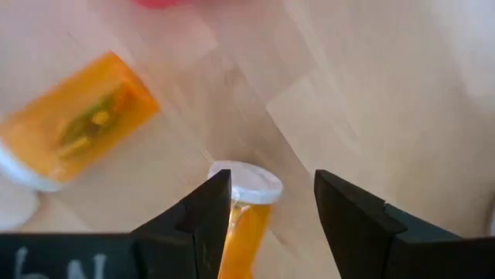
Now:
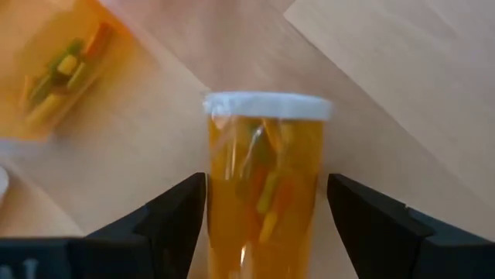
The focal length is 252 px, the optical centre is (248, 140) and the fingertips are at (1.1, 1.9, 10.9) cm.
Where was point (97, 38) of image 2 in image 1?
[125, 99]
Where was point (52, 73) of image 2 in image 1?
[86, 122]
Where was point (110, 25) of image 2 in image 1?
[138, 91]
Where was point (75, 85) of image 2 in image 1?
[103, 132]
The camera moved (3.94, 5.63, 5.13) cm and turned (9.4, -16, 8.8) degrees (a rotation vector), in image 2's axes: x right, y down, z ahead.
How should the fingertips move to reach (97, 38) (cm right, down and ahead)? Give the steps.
In image 1: (125, 99)
Lens distortion: small
With the camera's turn undone = (125, 99) rotated by (-9.4, 16, -8.8) degrees = (203, 155)
Parallax in y = 155 − 38 = 117 px
Pixels from centre = 155 − 140 = 15 px
Depth = (focal length × move down − pixels from centre × move ahead) / parallax = (252 × 5.63 − 15 × 5.13) / 117 = (1418.76 − 76.95) / 117 = 1341.81 / 117 = 11.5 cm
Right of the camera = (x − centre x) × depth / focal length = (97 − 248) × 11.5 / 252 = -6.9 cm
Down from the camera = (y − centre y) × depth / focal length = (38 − 140) × 11.5 / 252 = -4.7 cm
From the fingertips = (right, down, depth) − fingertips = (-6.9, -4.7, 11.5) − (1.1, 1.9, 10.9) = (-8.0, -6.6, 0.6) cm
Would closing now pinch that exact spot? no
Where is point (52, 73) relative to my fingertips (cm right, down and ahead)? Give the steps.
In image 1: (86, 122)
Lens distortion: small
With the camera's turn undone = (86, 122) rotated by (-9.4, 16, -8.8) degrees = (173, 180)
Parallax in x = 173 − 52 = 121 px
Pixels from centre = 173 − 248 = -75 px
Depth = (focal length × move right − pixels from centre × move ahead) / parallax = (252 × 3.94 − (-75) × 5.13) / 121 = (992.88 − (-384.75)) / 121 = 1377.63 / 121 = 11.4 cm
Right of the camera ≈ -9.0 cm
Down from the camera ≈ -3.1 cm
From the fingertips = (right, down, depth) − fingertips = (-9.0, -3.1, 11.4) − (1.1, 1.9, 10.9) = (-10.1, -5.0, 0.5) cm
Would closing now pinch that exact spot? no
